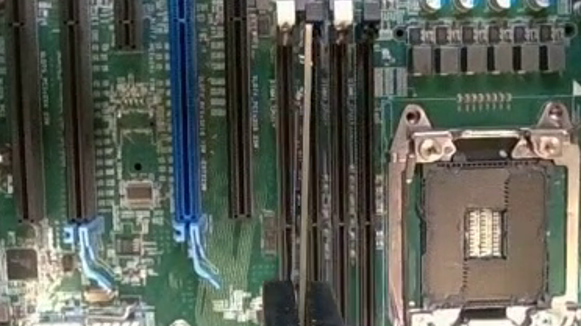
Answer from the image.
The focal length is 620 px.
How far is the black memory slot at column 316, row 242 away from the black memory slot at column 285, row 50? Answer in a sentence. I'd say 7.5 centimeters.
